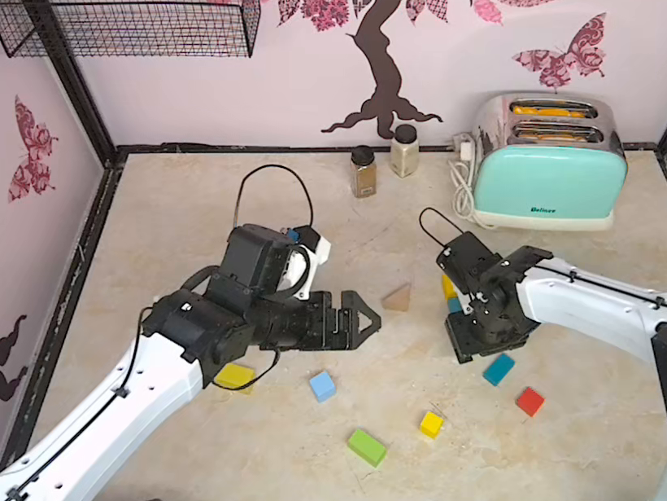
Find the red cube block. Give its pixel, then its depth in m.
(529, 400), 0.896 m
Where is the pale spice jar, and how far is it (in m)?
(405, 147), 1.133 m
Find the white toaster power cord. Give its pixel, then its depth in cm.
(464, 147), 108.9 cm
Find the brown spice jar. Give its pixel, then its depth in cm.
(365, 175), 111.1 cm
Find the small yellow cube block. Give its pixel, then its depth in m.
(432, 424), 0.857 m
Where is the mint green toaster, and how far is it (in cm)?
(545, 162), 99.4 cm
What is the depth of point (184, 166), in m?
1.224
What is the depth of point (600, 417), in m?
0.886
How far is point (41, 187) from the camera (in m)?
1.038
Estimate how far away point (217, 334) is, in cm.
53.0
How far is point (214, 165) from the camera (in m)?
1.225
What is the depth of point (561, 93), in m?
1.186
